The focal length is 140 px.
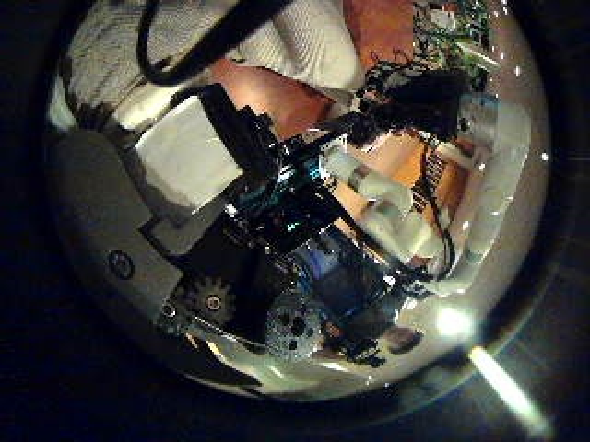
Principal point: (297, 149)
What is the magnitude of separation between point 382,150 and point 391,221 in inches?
118.18

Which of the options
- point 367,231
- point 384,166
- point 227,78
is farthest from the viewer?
point 384,166

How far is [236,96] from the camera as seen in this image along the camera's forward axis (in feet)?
0.701

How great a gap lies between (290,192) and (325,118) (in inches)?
11.68

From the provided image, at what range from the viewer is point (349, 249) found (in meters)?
0.679

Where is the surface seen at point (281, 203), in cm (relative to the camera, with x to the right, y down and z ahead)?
(-5.9, 20.2, 49.5)

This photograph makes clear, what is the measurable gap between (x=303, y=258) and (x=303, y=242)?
403 millimetres

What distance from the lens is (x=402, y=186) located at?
1.079 feet

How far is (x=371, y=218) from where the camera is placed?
0.307m

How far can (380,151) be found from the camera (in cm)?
277.1

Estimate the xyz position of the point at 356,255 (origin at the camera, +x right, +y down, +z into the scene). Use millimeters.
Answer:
(339, 604, 630)

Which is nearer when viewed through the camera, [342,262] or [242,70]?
[242,70]

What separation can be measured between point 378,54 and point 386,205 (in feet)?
1.465

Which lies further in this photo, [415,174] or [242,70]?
[415,174]

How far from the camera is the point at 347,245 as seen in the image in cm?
69.6

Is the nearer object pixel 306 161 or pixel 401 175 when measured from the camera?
pixel 306 161

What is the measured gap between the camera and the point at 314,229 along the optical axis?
1.278 ft

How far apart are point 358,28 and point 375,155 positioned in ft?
9.316

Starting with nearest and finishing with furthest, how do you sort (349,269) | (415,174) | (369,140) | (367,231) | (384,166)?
(367,231) → (349,269) → (369,140) → (384,166) → (415,174)

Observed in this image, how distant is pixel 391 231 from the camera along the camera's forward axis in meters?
0.265

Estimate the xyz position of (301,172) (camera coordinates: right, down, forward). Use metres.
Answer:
(0.015, 0.080, 0.477)

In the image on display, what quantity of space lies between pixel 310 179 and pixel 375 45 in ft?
1.666

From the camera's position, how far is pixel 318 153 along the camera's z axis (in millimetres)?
476
